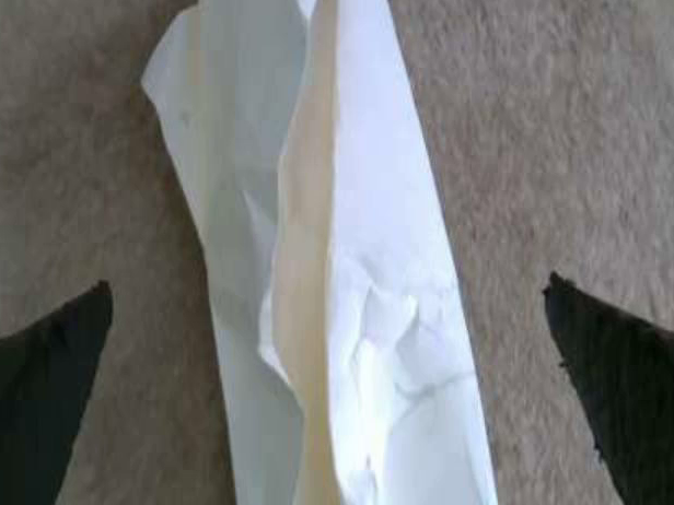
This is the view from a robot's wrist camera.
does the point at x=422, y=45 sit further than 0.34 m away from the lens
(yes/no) no
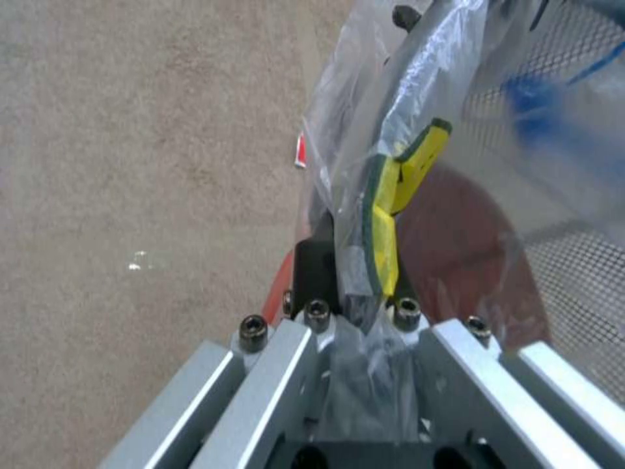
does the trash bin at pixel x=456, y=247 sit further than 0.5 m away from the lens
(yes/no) no
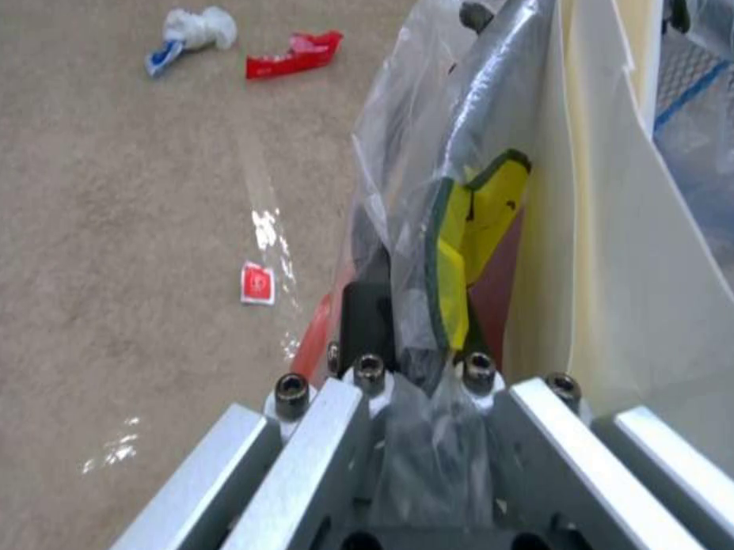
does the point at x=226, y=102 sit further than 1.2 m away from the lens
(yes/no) no
